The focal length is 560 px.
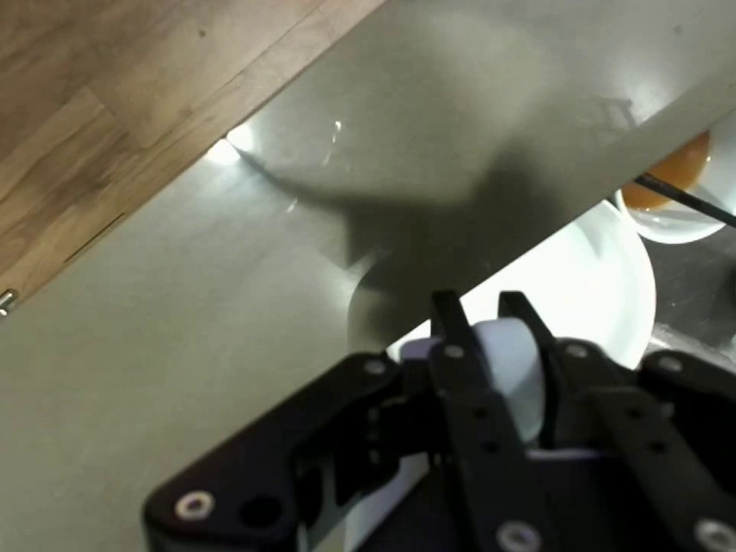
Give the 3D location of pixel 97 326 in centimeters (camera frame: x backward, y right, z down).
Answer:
(-20.3, -9.6, 1.8)

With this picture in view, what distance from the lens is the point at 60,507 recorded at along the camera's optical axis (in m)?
0.231

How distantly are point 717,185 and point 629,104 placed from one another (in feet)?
0.671

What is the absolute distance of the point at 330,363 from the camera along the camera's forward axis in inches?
8.27

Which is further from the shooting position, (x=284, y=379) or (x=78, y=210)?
(x=78, y=210)

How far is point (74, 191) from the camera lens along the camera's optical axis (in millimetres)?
1104

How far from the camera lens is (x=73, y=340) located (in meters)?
0.205

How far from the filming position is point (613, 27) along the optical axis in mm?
171

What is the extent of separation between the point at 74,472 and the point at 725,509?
0.228m

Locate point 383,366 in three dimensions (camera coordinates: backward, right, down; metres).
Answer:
(-0.120, 0.003, 0.019)

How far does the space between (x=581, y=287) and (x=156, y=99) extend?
3.043ft

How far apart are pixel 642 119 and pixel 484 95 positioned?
0.052 meters

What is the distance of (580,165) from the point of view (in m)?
0.185

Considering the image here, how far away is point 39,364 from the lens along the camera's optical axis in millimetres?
208

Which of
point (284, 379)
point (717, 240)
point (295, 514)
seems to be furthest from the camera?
point (717, 240)

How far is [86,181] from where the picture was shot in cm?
109.9

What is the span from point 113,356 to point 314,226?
89mm

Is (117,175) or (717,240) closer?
(717,240)

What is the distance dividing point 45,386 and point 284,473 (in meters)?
0.161

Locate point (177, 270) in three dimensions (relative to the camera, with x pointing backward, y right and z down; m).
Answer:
(-0.196, -0.066, -0.002)

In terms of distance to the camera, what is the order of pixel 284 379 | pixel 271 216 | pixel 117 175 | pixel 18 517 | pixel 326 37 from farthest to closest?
pixel 117 175 → pixel 326 37 → pixel 18 517 → pixel 284 379 → pixel 271 216

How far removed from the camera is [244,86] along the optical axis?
1.044m

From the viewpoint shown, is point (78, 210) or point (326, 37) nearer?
point (326, 37)
